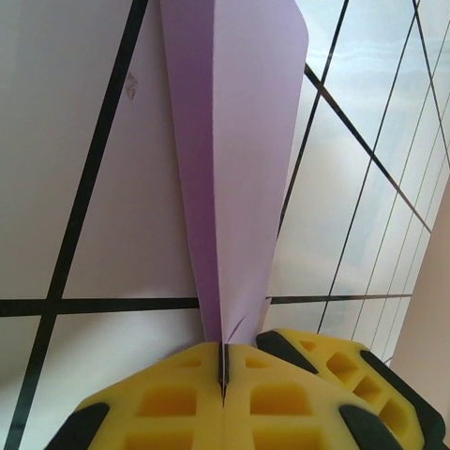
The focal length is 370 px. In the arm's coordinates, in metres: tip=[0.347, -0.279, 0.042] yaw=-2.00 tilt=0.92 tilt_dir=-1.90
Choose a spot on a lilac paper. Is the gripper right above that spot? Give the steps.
Lilac paper: pixel (234, 141)
Going straight down, the gripper lands at: (139, 316)
Gap right in the image: about 0.041 m
Gap up in the image: about 0.047 m
Image right, in the arm's axes = (cos(yaw), sin(yaw)) = (cos(-2.00), sin(-2.00)) = (-0.416, -0.909)
Image up, in the arm's axes = (-sin(yaw), cos(yaw)) = (0.909, -0.416)
Move = gap right * image right + gap up * image up = 0.041 * (-0.416, -0.909) + 0.047 * (0.909, -0.416) = (0.026, -0.057) m
New position = tip + move = (0.347, -0.279) + (0.026, -0.057) = (0.373, -0.336) m
Distance to move = sqrt(0.026^2 + (-0.057)^2) = 0.063 m
Lined up (within 0.02 m)? 0.063 >= 0.02, so no
